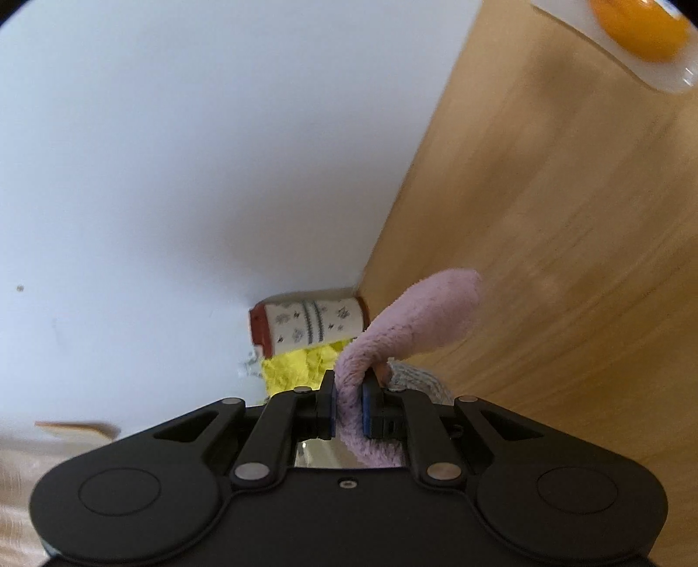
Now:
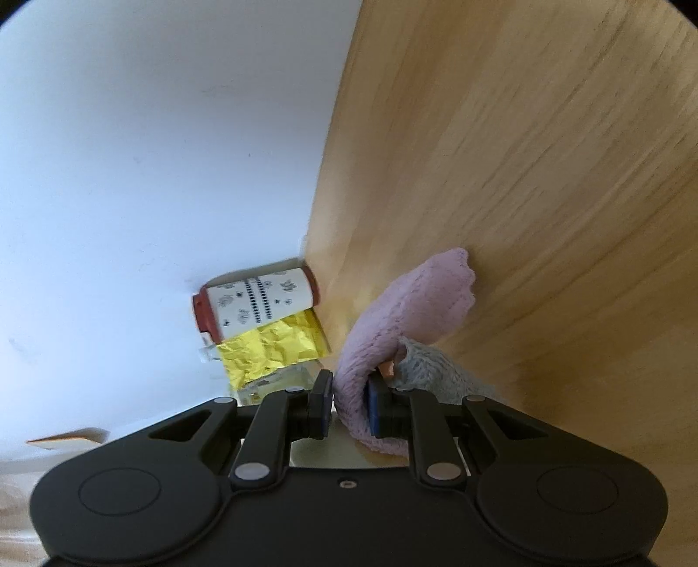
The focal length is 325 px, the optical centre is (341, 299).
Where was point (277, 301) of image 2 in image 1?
[331, 326]
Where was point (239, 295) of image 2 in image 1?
[296, 315]
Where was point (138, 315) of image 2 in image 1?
[189, 320]
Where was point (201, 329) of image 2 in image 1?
[255, 342]
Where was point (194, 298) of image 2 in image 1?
[251, 312]
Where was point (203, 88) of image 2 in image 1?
[307, 117]
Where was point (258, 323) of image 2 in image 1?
[308, 344]
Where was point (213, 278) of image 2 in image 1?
[271, 296]
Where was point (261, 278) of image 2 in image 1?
[317, 302]
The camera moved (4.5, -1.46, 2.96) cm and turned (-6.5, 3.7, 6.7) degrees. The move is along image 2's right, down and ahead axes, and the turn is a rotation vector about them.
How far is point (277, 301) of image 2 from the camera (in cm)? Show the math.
In image 1: (331, 326)
Lens distortion: small
With the camera's turn undone = (331, 326) rotated by (6.5, -3.7, -6.7) degrees = (311, 291)
Parallax in x = 311 - 277 = 34 px
Pixels from centre = 311 - 341 = -30 px
Depth = (focal length * move right - pixels from centre * move ahead) / parallax = (325 * 4.5 - (-30) * 2.96) / 34 = (1462.5 - (-88.8)) / 34 = 1551.3 / 34 = 45.6 cm
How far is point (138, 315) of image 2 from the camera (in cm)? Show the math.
In image 1: (189, 320)
Lens distortion: too large to triangulate
Depth by eye ≈ 43.4 cm
